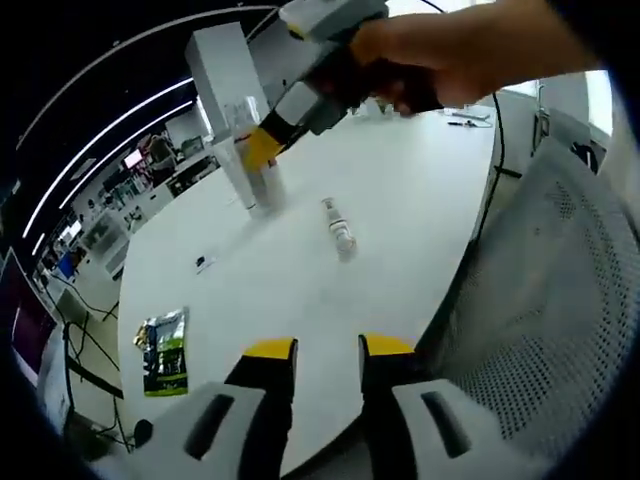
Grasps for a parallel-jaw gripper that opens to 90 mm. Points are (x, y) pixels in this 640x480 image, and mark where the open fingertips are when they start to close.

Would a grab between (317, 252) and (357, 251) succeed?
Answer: No

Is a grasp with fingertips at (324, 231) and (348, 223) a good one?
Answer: Yes

